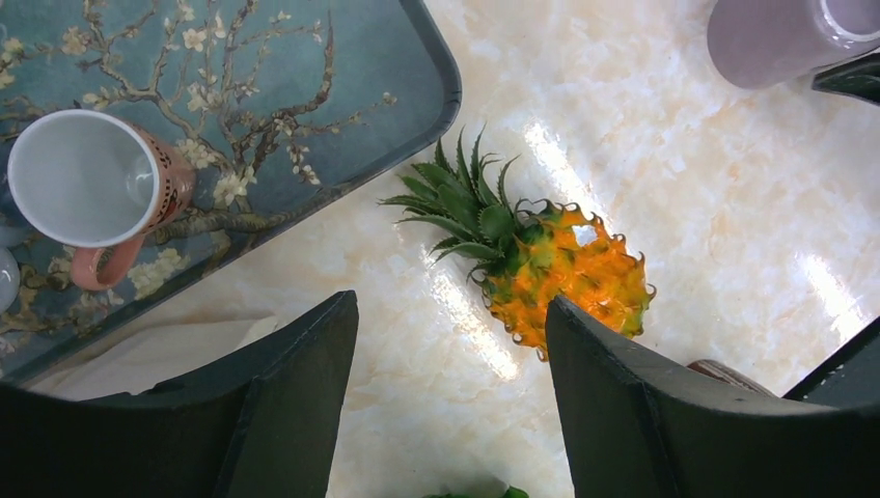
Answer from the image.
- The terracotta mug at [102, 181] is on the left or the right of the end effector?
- Left, judging by the image.
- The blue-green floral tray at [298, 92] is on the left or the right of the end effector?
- Left, judging by the image.
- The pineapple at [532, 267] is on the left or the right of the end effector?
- Right, judging by the image.
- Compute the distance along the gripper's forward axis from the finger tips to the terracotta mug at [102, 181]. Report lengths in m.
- Something like 0.13 metres.
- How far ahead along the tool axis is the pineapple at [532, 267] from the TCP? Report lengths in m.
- 0.09 metres.
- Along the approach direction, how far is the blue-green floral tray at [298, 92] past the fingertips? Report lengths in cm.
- 21 centimetres more.
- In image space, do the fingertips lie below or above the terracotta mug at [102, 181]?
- The fingertips appear below the terracotta mug at [102, 181] in the image.
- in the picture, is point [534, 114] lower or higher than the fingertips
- Point [534, 114] is higher in the picture.
